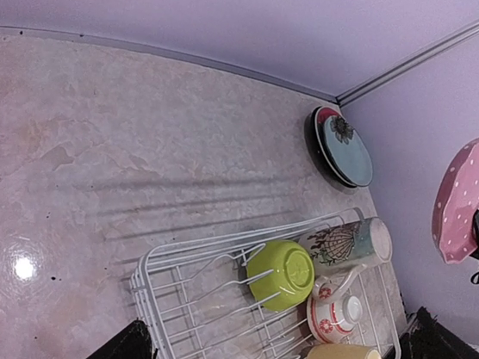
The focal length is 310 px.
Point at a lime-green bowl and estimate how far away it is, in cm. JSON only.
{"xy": [291, 277], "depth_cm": 40.9}
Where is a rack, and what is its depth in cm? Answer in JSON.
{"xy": [219, 342], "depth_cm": 37.0}
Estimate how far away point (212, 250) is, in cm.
42.1
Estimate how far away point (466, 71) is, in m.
0.71
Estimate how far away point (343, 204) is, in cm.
72.2
